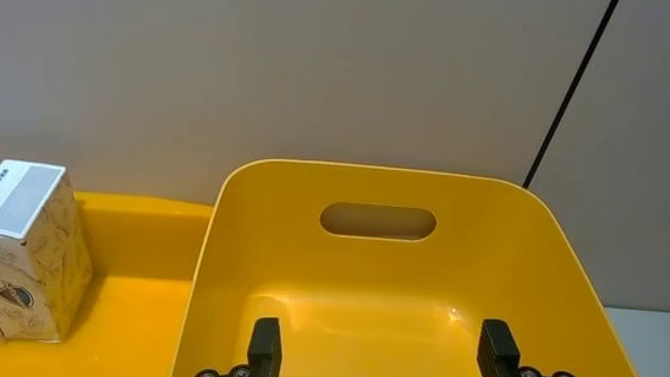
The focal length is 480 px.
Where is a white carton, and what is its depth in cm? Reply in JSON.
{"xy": [22, 244], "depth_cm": 24.7}
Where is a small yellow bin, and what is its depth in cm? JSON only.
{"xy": [380, 312], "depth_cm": 37.3}
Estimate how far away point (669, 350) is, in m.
0.389
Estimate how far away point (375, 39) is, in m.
0.254
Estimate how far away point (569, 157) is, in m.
0.307
